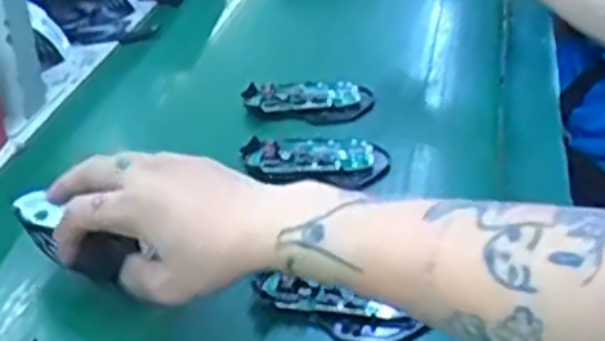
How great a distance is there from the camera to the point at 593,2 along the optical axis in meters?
0.800

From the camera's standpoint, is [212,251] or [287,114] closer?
[212,251]

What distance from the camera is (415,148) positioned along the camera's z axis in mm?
927

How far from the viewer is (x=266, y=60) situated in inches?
42.13

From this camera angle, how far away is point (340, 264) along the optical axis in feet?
1.479

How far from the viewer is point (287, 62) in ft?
3.503

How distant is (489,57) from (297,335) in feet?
1.468

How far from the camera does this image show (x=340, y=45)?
42.76 inches

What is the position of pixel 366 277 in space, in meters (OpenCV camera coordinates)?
(0.033, 0.055, 0.446)

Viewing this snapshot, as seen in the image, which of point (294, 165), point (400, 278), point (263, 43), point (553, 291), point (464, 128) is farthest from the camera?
point (263, 43)

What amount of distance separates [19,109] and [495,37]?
480 millimetres

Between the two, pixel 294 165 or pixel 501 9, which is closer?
pixel 294 165

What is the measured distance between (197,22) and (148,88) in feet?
0.329

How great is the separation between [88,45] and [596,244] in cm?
65.8

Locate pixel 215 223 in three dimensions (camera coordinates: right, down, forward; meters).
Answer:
(-0.047, 0.029, 0.477)

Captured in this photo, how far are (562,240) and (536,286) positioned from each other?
0.025 m

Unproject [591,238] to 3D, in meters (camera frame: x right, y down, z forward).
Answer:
(0.132, 0.031, 0.397)

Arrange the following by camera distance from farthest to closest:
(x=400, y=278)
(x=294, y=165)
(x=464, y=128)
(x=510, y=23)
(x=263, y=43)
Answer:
1. (x=263, y=43)
2. (x=510, y=23)
3. (x=464, y=128)
4. (x=294, y=165)
5. (x=400, y=278)

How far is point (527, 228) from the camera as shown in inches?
16.29

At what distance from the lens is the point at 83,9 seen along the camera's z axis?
0.978 meters

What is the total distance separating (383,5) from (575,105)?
0.933ft

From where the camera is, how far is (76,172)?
536 mm
